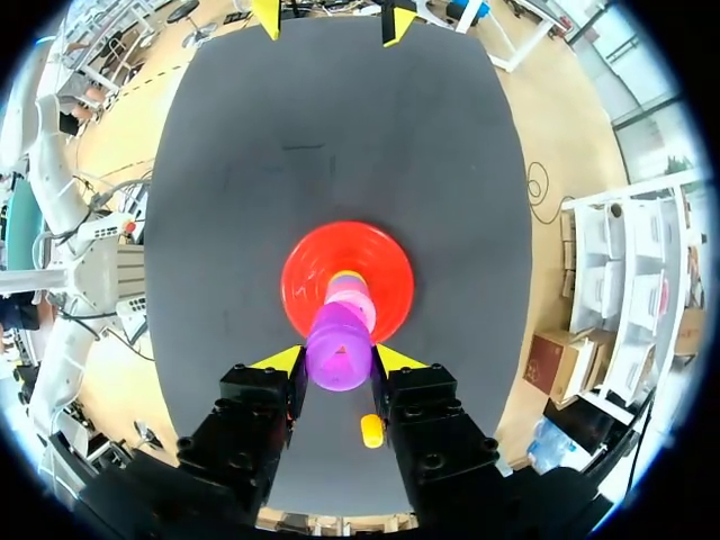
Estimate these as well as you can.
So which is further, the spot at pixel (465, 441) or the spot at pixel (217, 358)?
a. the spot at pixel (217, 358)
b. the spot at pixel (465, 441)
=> a
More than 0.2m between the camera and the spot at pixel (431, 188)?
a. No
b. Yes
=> b
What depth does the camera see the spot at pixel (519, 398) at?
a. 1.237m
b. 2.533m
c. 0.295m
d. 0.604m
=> a
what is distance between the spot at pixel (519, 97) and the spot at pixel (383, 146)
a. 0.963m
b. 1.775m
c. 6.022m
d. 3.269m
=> b
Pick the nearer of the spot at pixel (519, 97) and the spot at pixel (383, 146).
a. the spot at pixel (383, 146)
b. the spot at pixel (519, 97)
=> a
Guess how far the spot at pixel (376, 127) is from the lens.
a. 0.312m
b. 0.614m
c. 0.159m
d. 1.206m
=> a
